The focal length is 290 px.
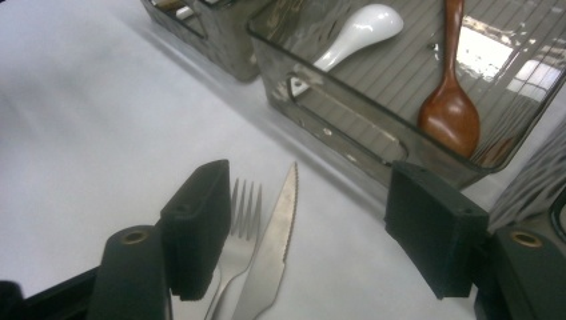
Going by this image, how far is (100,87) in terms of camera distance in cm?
26.8

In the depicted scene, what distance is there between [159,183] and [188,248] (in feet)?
0.576

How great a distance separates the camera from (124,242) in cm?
6.2

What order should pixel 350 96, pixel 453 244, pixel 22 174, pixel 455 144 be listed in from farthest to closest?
pixel 22 174, pixel 455 144, pixel 350 96, pixel 453 244

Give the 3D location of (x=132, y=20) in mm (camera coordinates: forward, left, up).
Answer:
(303, 157, 147)

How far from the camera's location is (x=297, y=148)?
22.1cm

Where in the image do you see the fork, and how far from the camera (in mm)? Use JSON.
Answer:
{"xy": [243, 234], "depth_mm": 198}

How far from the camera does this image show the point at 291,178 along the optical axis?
211 mm

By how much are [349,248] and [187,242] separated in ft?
0.482

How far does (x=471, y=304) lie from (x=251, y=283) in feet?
0.430

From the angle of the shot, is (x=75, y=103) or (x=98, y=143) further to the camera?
(x=75, y=103)

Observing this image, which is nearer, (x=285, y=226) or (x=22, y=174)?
(x=285, y=226)

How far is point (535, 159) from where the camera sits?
7.40 inches

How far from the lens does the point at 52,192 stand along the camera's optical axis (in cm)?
22.7

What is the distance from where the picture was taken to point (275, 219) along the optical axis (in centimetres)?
20.0

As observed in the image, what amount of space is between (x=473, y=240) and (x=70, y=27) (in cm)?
39.7

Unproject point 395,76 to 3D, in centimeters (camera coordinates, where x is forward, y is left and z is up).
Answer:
(23.7, -9.3, 6.8)

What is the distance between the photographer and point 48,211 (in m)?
0.220
